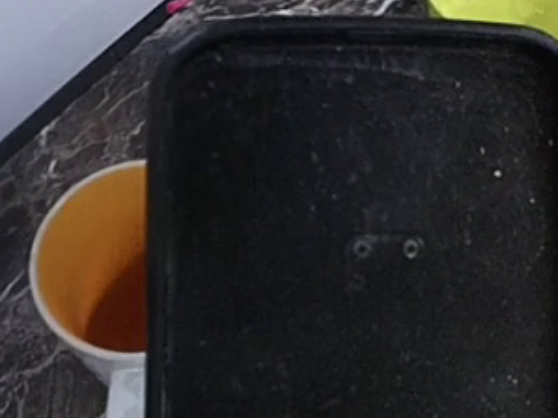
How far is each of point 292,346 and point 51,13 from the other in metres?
0.40

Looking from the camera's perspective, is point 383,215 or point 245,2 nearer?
point 383,215

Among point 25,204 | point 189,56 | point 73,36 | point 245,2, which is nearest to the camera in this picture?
point 189,56

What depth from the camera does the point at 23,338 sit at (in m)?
0.35

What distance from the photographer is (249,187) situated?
9.9 centimetres

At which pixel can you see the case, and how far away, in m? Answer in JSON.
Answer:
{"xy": [377, 321], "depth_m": 0.100}

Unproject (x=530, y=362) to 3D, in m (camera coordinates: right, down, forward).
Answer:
(0.044, 0.026, 0.103)

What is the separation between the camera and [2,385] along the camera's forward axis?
1.088 ft

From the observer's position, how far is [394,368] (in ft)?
0.33

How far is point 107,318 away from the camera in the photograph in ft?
0.92

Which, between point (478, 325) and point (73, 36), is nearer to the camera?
point (478, 325)

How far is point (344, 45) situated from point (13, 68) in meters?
0.38

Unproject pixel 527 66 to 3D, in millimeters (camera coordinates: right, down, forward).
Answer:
(43, -23, 103)

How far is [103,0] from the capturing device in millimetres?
458

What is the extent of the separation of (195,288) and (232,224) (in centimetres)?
1.1

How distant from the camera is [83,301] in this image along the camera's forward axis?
0.875ft

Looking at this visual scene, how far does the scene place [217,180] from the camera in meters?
0.10
